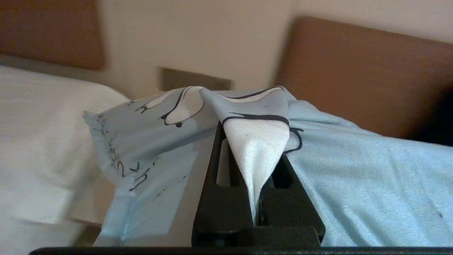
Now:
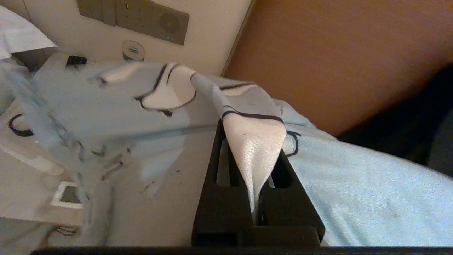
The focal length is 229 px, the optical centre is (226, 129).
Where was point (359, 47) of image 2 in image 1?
[374, 86]
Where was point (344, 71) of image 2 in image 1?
[368, 106]
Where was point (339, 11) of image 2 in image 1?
[350, 62]
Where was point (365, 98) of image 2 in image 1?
[394, 128]
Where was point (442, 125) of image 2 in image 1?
out of view
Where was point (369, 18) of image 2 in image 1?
[376, 64]
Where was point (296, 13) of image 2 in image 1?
[317, 68]
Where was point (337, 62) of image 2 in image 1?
[359, 100]
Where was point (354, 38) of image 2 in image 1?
[368, 79]
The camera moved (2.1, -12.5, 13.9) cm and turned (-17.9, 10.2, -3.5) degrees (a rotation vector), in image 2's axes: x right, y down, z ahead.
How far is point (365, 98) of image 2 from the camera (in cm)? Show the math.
In image 1: (394, 128)
Lens distortion: small
With the camera's turn undone = (394, 128) rotated by (17.9, -10.2, 3.5) degrees = (345, 67)
Parallax in y = 67 - 98 = -31 px
Pixels from centre = 67 - 129 = -62 px
Depth = (focal length × move down - pixels from centre × move ahead) / parallax = (229 × (-12.5) - (-62) × 13.9) / (-31) = (-2862.5 - (-861.8)) / (-31) = -2000.7 / (-31) = 64.5 cm
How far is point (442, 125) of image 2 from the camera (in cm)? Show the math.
In image 1: out of view, so can't triangulate
Depth by eye ≈ 51.4 cm
